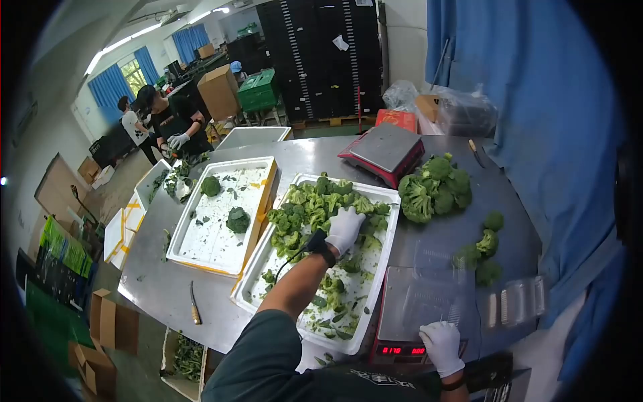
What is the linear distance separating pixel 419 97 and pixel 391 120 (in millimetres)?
385

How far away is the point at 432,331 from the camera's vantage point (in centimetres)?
35.0

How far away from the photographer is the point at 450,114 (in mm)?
939

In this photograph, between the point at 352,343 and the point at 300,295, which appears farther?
the point at 352,343

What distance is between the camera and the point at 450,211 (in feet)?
2.41

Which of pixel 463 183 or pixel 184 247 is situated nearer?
pixel 463 183

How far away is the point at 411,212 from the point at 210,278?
828mm

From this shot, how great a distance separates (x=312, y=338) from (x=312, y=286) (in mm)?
210

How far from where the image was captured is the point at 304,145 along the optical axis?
1.12 m

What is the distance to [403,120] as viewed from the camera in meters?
1.37

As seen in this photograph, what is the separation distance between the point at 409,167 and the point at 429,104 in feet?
2.49

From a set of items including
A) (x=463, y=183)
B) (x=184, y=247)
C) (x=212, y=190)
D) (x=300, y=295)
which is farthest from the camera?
(x=212, y=190)

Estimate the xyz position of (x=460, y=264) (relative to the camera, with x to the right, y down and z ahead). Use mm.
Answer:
(436, 215, 489)

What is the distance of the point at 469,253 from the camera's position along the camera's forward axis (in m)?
0.52

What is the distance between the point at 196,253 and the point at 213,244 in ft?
0.33

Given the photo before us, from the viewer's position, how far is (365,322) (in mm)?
501

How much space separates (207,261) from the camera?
29.24 inches

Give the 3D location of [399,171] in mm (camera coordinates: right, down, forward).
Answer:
(341, -92, 810)

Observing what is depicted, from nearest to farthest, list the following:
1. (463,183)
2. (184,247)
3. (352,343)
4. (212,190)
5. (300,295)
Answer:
(300,295), (352,343), (463,183), (184,247), (212,190)

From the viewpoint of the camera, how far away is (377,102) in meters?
2.23

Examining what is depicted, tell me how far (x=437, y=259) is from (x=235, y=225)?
75.2 centimetres

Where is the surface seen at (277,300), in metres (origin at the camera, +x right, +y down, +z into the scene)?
(-0.076, 0.199, 0.343)
